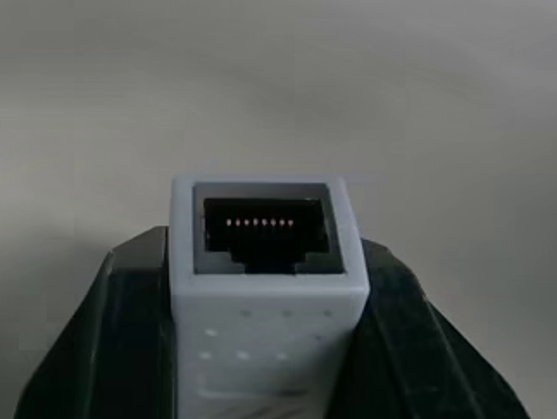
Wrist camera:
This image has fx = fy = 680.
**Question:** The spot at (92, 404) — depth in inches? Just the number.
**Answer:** 2.3

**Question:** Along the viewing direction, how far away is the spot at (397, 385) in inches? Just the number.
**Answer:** 2.6

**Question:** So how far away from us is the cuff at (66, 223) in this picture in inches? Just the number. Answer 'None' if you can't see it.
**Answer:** None

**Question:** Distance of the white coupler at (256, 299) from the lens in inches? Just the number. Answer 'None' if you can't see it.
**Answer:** 2.7

